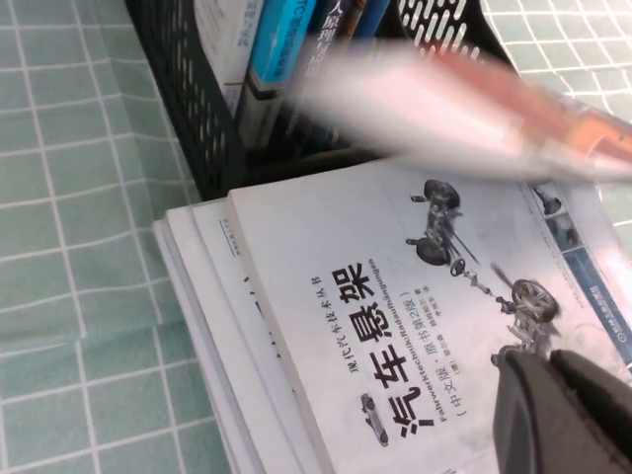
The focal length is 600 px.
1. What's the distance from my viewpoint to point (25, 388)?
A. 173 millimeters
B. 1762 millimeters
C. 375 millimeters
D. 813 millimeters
C
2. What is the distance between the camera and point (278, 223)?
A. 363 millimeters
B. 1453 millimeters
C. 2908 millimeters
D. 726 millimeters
A
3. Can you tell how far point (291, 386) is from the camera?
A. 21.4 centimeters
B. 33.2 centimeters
B
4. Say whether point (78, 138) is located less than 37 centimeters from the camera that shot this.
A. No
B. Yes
A
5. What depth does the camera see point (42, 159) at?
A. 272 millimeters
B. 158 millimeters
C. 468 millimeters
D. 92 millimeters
C
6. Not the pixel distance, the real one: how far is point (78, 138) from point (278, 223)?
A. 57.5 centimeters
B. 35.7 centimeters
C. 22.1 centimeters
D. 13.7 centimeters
C
